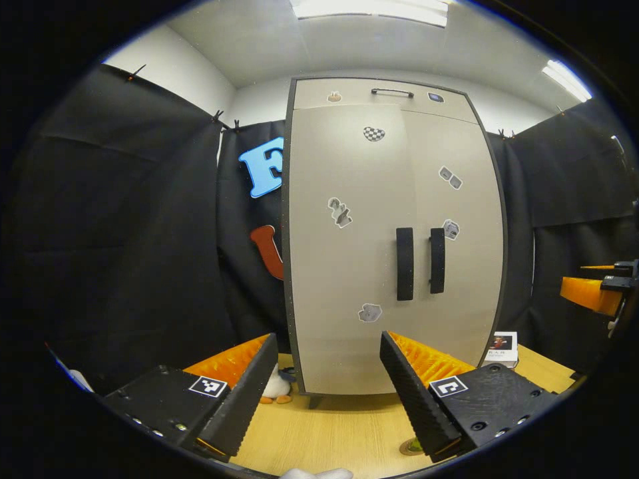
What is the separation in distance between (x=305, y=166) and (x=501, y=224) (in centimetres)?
46.4

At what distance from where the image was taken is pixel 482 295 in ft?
1.179

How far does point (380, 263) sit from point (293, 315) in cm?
21.2

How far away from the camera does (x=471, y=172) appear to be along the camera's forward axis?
0.373 meters

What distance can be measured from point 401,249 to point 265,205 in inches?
32.00

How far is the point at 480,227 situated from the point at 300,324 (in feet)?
1.478

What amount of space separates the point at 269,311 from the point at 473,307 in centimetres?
97.1

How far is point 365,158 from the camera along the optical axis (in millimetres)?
398

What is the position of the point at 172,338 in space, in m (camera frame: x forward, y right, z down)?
(0.617, -0.602, 0.441)

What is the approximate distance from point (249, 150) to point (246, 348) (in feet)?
3.813

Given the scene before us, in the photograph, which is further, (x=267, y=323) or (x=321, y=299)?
(x=267, y=323)

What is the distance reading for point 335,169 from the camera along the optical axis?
40.5 cm

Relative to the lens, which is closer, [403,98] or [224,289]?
[403,98]

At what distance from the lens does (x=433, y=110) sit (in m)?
0.388

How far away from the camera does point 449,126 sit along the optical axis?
0.379 meters

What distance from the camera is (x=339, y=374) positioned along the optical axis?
1.319ft

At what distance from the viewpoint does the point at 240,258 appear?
1043mm

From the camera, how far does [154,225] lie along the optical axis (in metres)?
0.619

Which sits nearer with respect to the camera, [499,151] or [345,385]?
[345,385]

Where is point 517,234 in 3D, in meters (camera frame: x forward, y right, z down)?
(0.727, 0.981, -0.036)

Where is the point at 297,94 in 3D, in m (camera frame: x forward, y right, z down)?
(0.412, -0.064, -0.406)
